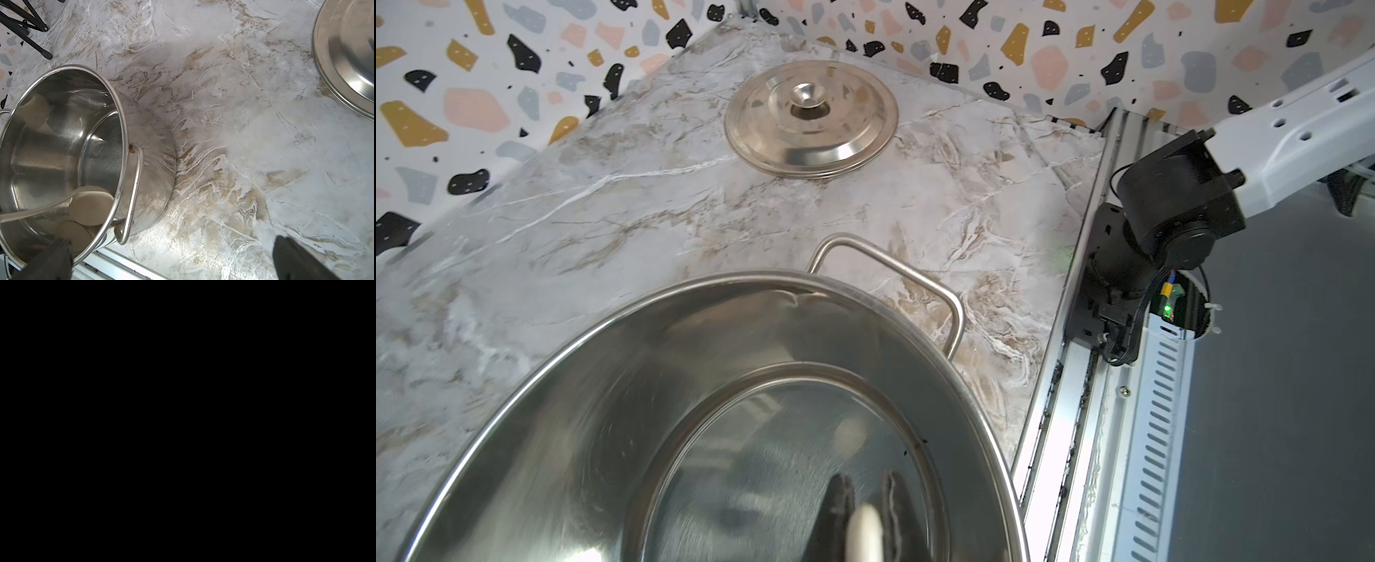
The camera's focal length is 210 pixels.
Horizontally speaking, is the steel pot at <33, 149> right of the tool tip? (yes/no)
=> no
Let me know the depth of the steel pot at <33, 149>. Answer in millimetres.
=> That's 408 mm.
